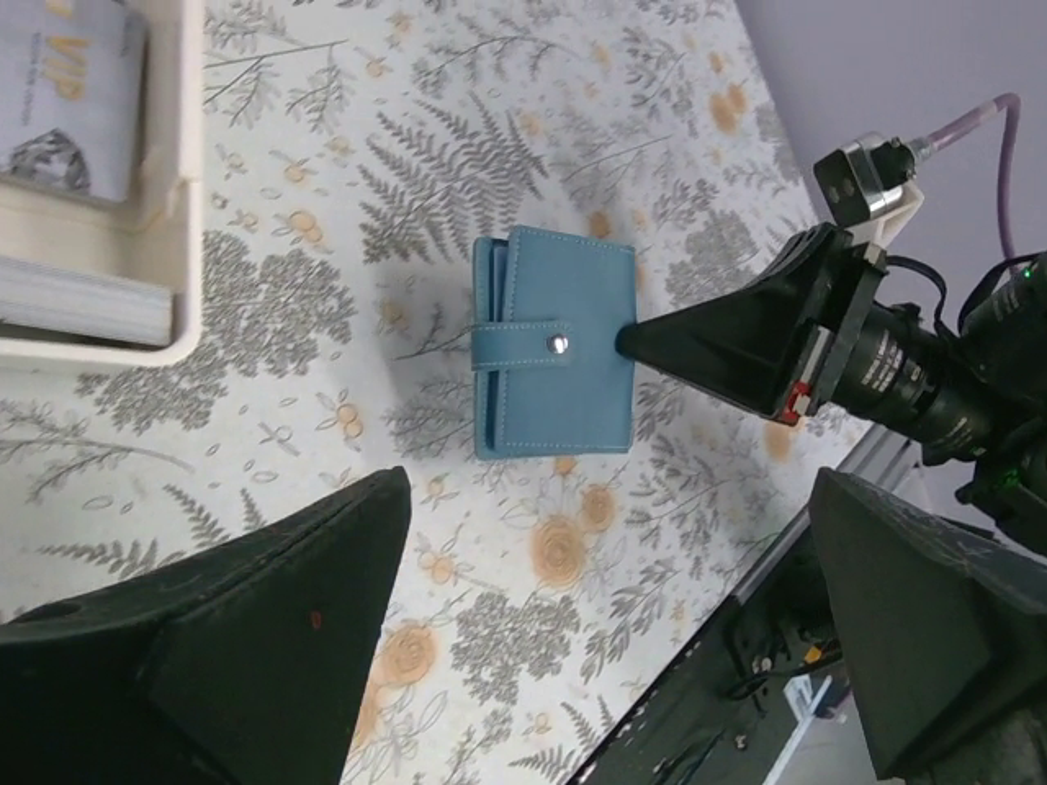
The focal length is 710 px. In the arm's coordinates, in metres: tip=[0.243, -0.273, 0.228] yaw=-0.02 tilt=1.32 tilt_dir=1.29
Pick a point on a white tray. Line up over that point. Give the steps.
White tray: at (138, 241)
Where the gripper would land: (250, 562)
Offset right in the image ≈ -0.067 m
Offset up in the image ≈ 0.120 m
Image right, in the arm's axes = (cos(yaw), sin(yaw)) = (cos(-0.02), sin(-0.02)) = (1.000, -0.020)
Image up, in the arm's axes = (-sin(yaw), cos(yaw)) = (0.020, 1.000)
Move = offset right * image right + offset up * image up = -0.067 * (1.000, -0.020) + 0.120 * (0.020, 1.000) = (-0.065, 0.121) m
New position = tip + move = (0.243, -0.273) + (-0.065, 0.121) = (0.178, -0.152) m
Distance to move = sqrt((-0.065)^2 + 0.121^2) = 0.137 m
Lined up already (within 0.02 m)? 0.137 >= 0.02, so no
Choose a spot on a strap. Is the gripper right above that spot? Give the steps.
Strap: at (512, 344)
Where the gripper would land: (250, 562)
Offset right in the image ≈ 0.071 m
Offset up in the image ≈ 0.098 m
Image right, in the arm's axes = (cos(yaw), sin(yaw)) = (cos(-0.02), sin(-0.02)) = (1.000, -0.020)
Image up, in the arm's axes = (-sin(yaw), cos(yaw)) = (0.020, 1.000)
Move = offset right * image right + offset up * image up = 0.071 * (1.000, -0.020) + 0.098 * (0.020, 1.000) = (0.073, 0.097) m
New position = tip + move = (0.243, -0.273) + (0.073, 0.097) = (0.316, -0.176) m
Distance to move = sqrt(0.073^2 + 0.097^2) = 0.121 m
Lined up (within 0.02 m)? 0.121 >= 0.02, so no
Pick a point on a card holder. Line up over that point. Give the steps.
Card holder: at (552, 278)
Where the gripper would land: (250, 562)
Offset right in the image ≈ 0.082 m
Offset up in the image ≈ 0.133 m
Image right, in the arm's axes = (cos(yaw), sin(yaw)) = (cos(-0.02), sin(-0.02)) = (1.000, -0.020)
Image up, in the arm's axes = (-sin(yaw), cos(yaw)) = (0.020, 1.000)
Move = offset right * image right + offset up * image up = 0.082 * (1.000, -0.020) + 0.133 * (0.020, 1.000) = (0.085, 0.131) m
New position = tip + move = (0.243, -0.273) + (0.085, 0.131) = (0.328, -0.142) m
Distance to move = sqrt(0.085^2 + 0.131^2) = 0.156 m
Lined up already (within 0.02 m)? 0.156 >= 0.02, so no
